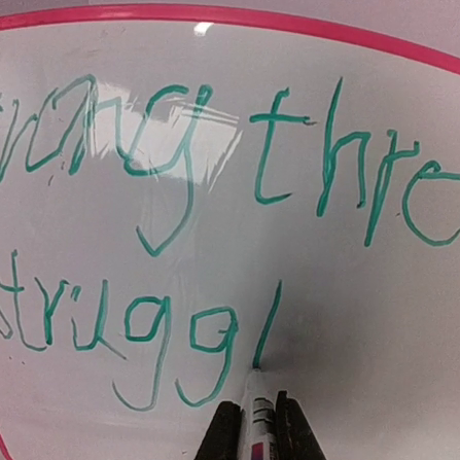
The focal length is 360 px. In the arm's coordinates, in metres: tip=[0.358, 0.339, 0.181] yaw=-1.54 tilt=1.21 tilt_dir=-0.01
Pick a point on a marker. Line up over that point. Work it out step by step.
Marker: pixel (257, 453)
Spot straight below the gripper: (264, 414)
Error right in the image ≈ -0.004 m
Error up in the image ≈ -0.015 m
Image right, in the arm's axes = (cos(yaw), sin(yaw)) = (cos(-1.54), sin(-1.54)) = (0.031, -1.000)
Image up, in the arm's axes = (-sin(yaw), cos(yaw)) = (1.000, 0.031)
Move = error right × image right + error up × image up = -0.004 × (0.031, -1.000) + (-0.015) × (1.000, 0.031) = (-0.015, 0.004) m
Target = tip + move = (0.358, 0.339) + (-0.015, 0.004) = (0.343, 0.343) m
Length of the move = √((-0.015)² + 0.004²) = 0.016 m
Lined up before moving (within 0.02 m)? 0.016 < 0.02, so yes
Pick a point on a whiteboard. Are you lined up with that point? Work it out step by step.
Whiteboard: pixel (191, 192)
Spot straight below the gripper: (264, 414)
Error right in the image ≈ -0.026 m
Error up in the image ≈ 0.066 m
Image right, in the arm's axes = (cos(yaw), sin(yaw)) = (cos(-1.54), sin(-1.54)) = (0.031, -1.000)
Image up, in the arm's axes = (-sin(yaw), cos(yaw)) = (1.000, 0.031)
Move = error right × image right + error up × image up = -0.026 × (0.031, -1.000) + 0.066 × (1.000, 0.031) = (0.065, 0.028) m
Target = tip + move = (0.358, 0.339) + (0.065, 0.028) = (0.423, 0.367) m
Length of the move = √(0.065² + 0.028²) = 0.071 m
Lined up (within 0.02 m)? 0.071 ≥ 0.02, so no
